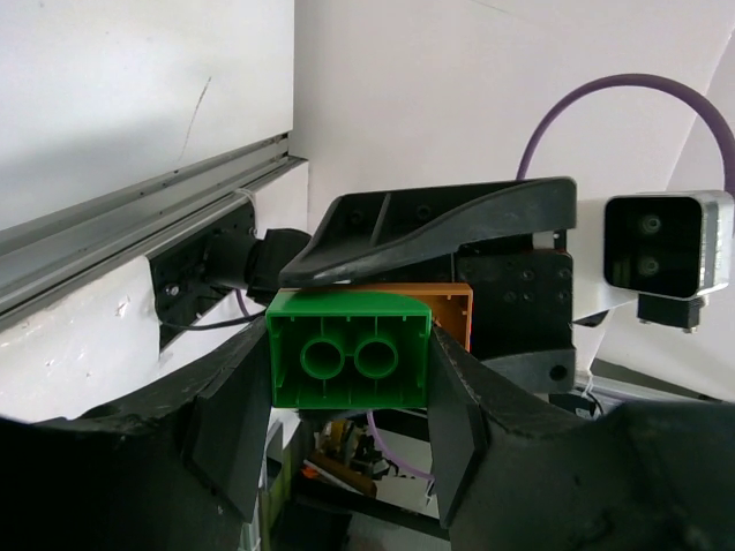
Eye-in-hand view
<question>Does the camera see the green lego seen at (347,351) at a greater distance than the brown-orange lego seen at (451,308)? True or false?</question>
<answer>False.</answer>
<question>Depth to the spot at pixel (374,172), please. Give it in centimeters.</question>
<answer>Around 75.2 cm.</answer>
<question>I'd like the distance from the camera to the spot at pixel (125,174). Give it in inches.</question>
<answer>Around 15.7 in.</answer>
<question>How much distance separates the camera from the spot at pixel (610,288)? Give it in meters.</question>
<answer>Around 0.208 m.</answer>
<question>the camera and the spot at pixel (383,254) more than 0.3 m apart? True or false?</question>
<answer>False.</answer>
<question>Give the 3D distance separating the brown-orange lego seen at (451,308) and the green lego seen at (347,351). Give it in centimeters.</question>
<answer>Around 4.4 cm.</answer>
